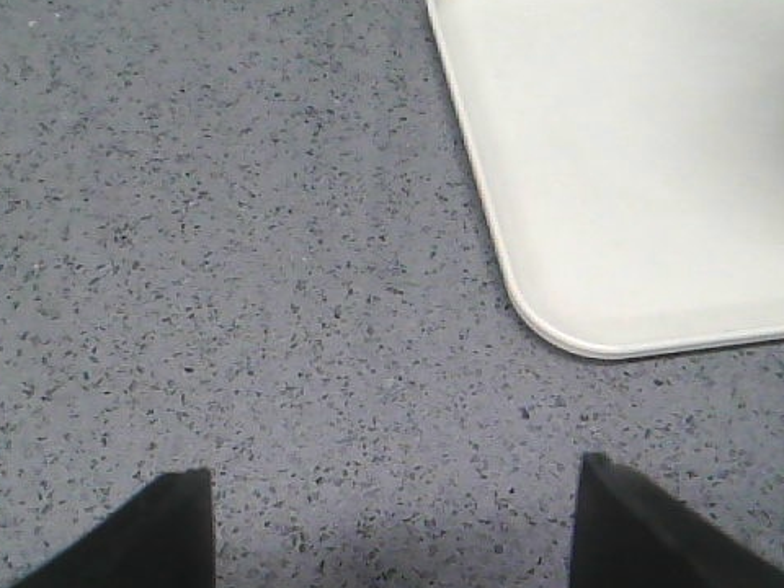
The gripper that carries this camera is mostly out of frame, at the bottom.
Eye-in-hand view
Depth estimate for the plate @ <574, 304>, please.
29.5 cm.

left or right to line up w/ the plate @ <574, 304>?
Right.

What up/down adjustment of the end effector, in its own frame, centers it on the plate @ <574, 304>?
Down by 2.1 cm.

